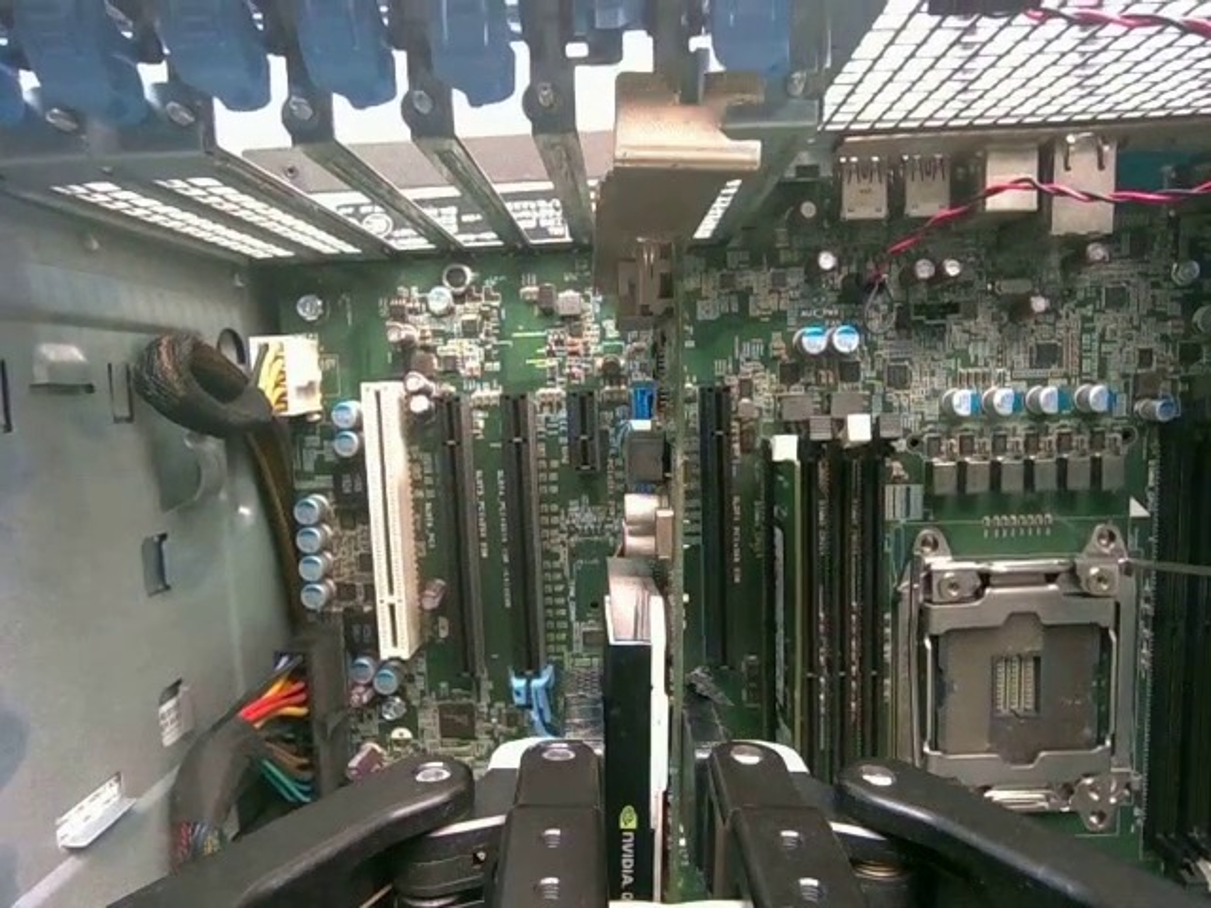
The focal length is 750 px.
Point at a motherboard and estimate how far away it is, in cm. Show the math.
Position in the image: (905, 443)
Edge pixels: (296, 465), (1154, 535)
Apparent size = √((1154 − 296)² + (535 − 465)²) = 861 px
True size ≈ 27.5 cm
Depth = focal length × true size ÷ apparent size = 750 × 27.5 ÷ 861 = 24.0 cm
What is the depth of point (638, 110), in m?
0.119
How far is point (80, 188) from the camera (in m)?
0.142
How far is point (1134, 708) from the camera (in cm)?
23.9
